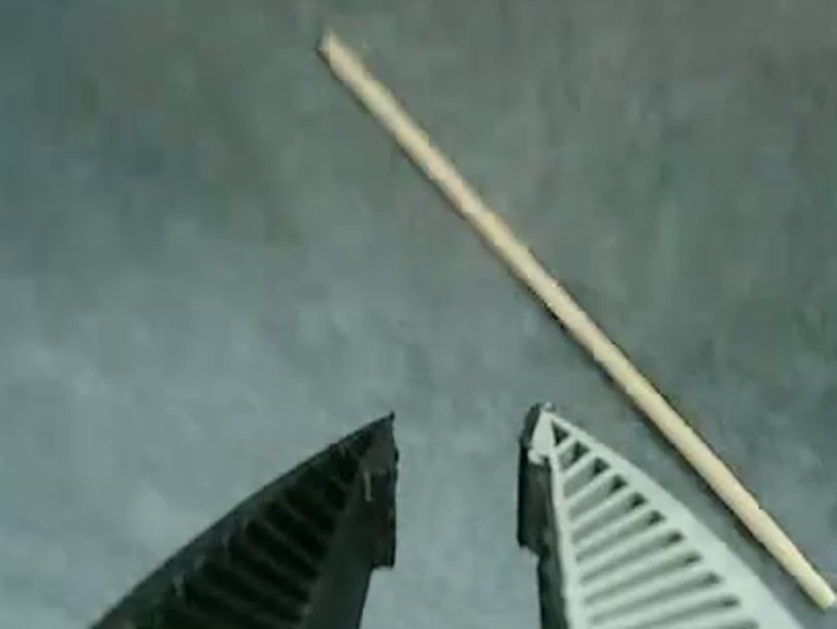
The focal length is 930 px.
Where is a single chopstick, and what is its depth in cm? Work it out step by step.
Position in the image: (563, 314)
Edge pixels: (322, 40), (832, 605)
Apparent size = √((832 - 322)² + (605 - 40)²) = 761 px
Actual size ≈ 19.6 cm
Depth = focal length · actual size / apparent size = 930 · 19.6 / 761 = 24.0 cm
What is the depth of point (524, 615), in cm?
22.0
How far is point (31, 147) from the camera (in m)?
0.25
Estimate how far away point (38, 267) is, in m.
0.24
